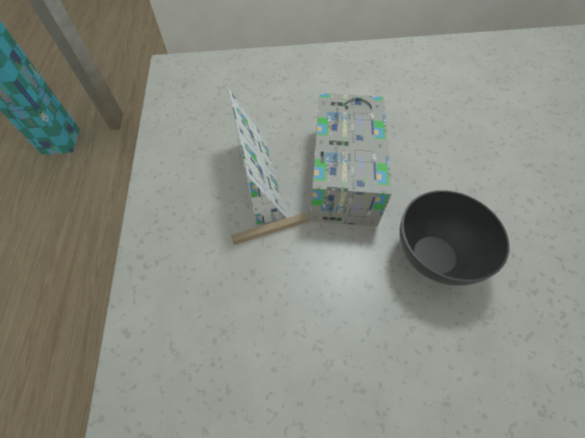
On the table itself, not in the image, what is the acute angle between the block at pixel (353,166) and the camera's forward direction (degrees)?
5
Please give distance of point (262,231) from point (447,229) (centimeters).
24.4
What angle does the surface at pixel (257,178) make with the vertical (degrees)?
22
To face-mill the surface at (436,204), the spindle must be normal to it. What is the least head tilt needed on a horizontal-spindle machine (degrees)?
20
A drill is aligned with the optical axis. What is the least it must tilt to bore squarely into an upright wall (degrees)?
59
